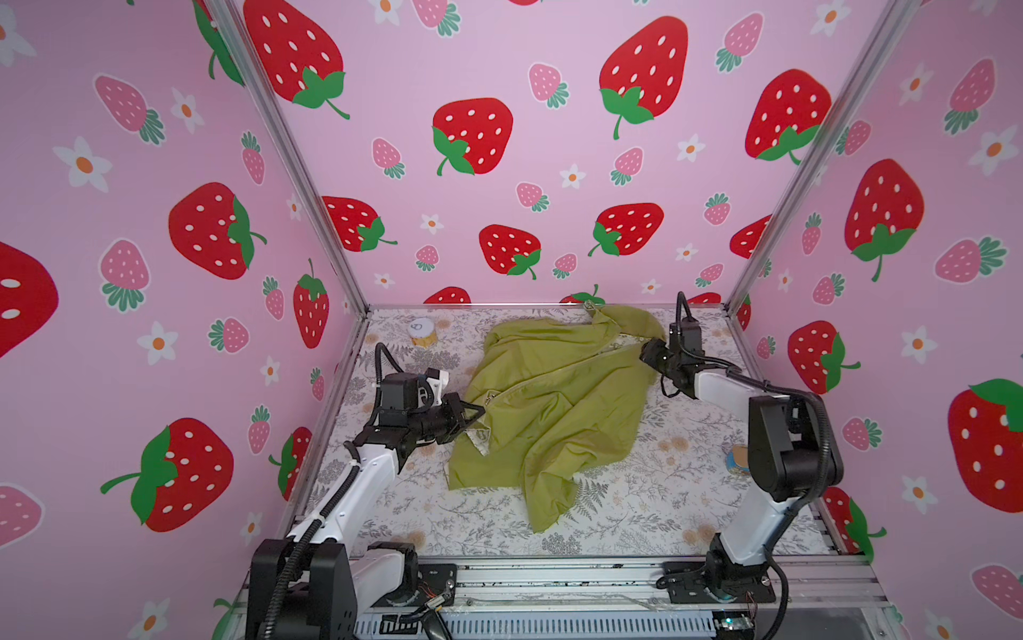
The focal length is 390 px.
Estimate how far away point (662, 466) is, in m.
0.91
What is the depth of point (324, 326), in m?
1.07
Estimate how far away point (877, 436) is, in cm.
75.2
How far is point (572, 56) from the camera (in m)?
0.77
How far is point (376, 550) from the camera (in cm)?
65.2
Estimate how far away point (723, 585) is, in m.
0.69
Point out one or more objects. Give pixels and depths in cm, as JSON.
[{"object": "small white yellow cup", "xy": [422, 333], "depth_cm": 110.8}]
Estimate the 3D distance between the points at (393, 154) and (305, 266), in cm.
36.3
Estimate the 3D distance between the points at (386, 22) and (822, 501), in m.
1.37
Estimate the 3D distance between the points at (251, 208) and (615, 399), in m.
0.90
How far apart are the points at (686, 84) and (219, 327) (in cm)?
102.5
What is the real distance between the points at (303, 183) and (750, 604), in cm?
130.2
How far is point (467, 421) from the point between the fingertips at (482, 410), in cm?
6.5
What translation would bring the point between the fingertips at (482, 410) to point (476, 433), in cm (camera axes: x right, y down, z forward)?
-2.5, 6.9, 8.9
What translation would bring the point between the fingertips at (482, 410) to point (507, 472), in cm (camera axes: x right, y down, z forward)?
5.1, 15.0, 5.2
